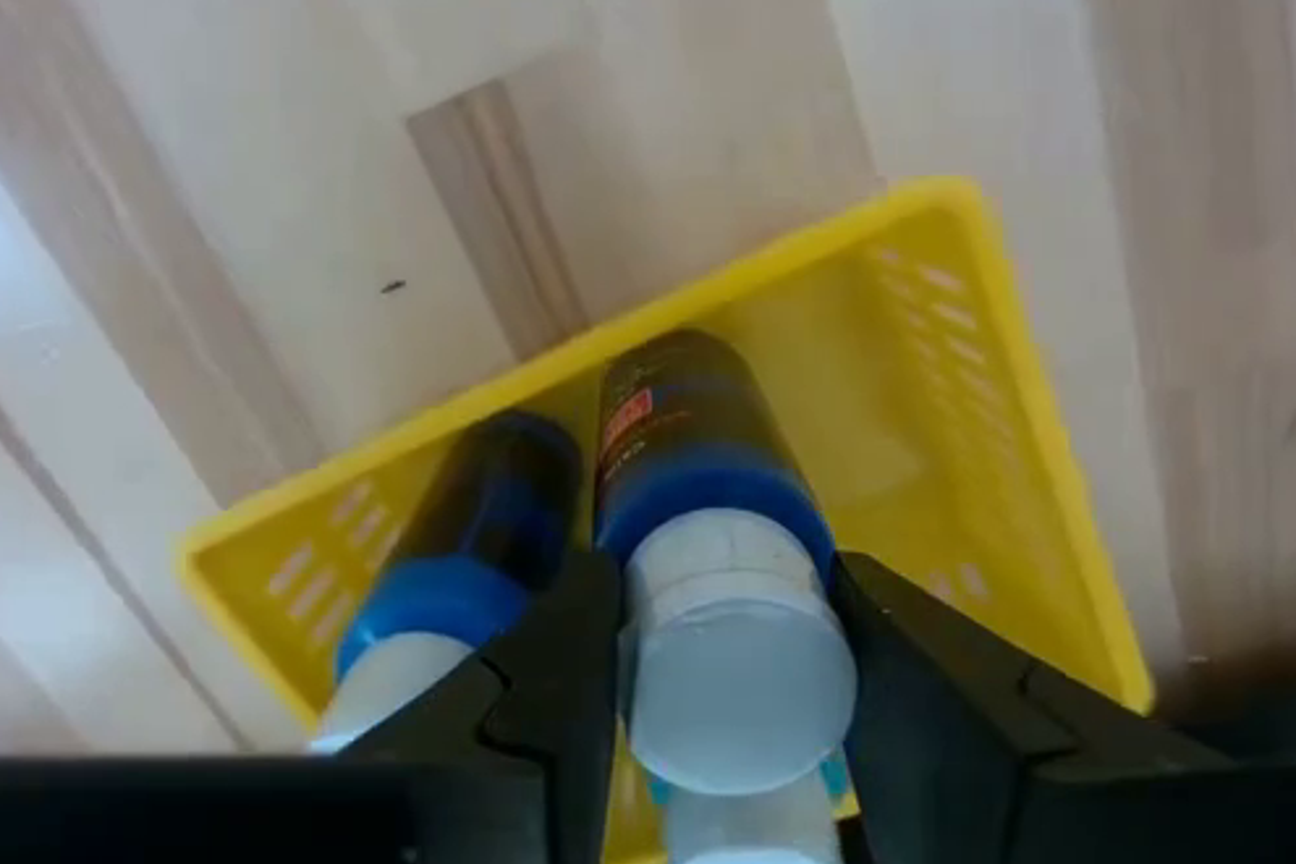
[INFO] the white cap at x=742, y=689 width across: 22mm
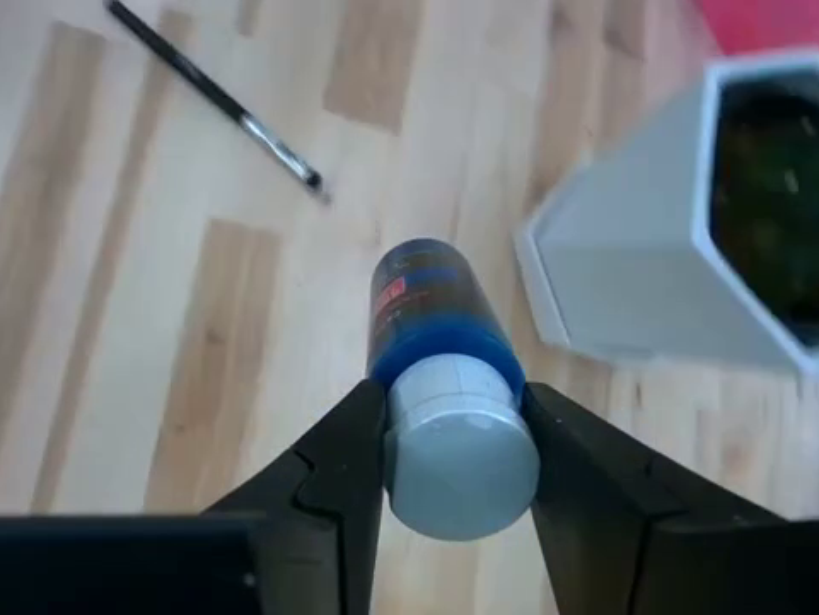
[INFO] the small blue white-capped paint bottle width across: 27mm
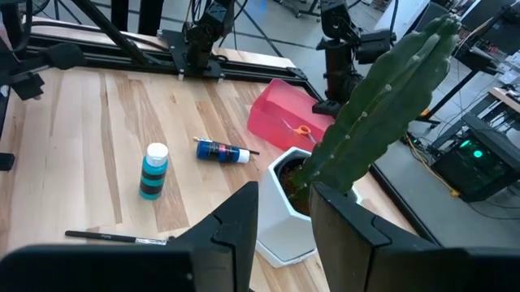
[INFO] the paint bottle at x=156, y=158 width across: 33mm
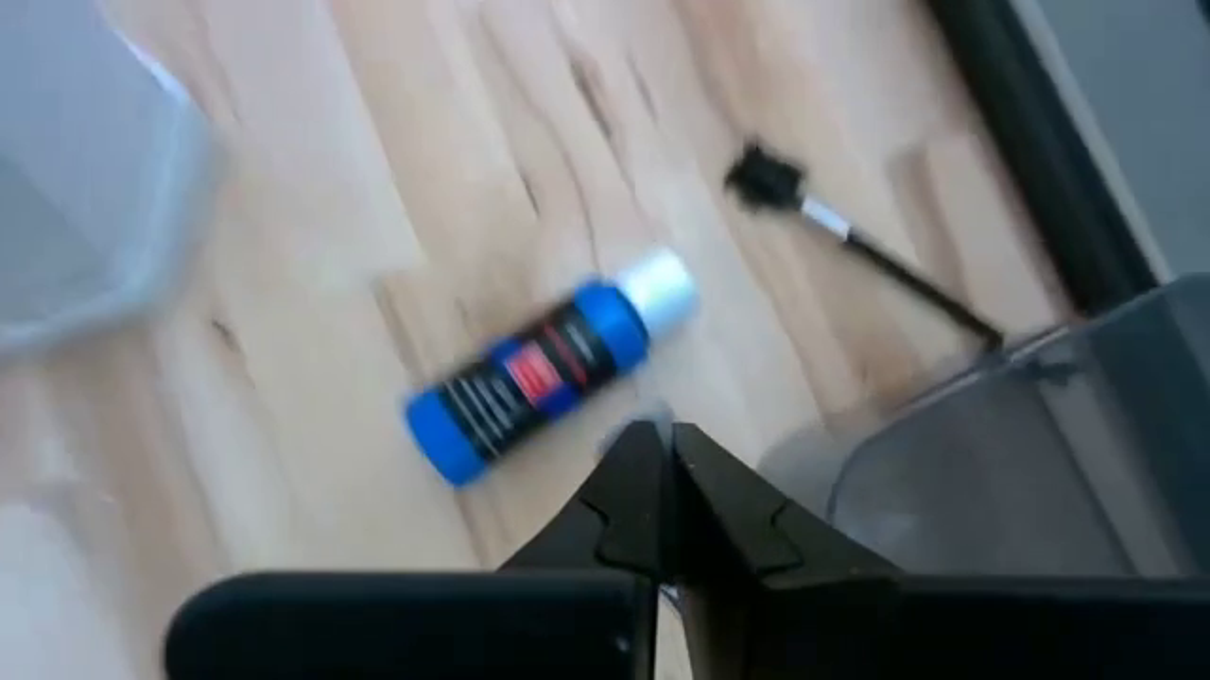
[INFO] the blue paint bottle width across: 29mm
